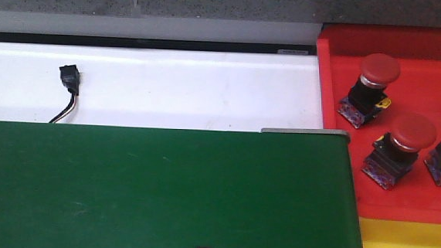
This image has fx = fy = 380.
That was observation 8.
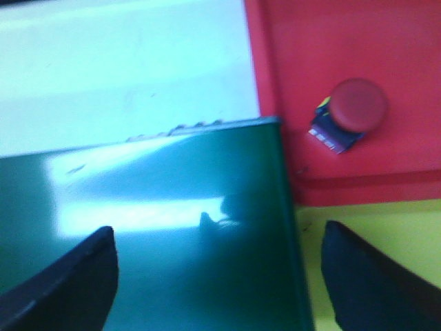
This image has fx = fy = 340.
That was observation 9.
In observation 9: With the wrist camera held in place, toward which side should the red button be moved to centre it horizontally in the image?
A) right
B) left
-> B
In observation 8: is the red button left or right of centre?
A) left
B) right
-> B
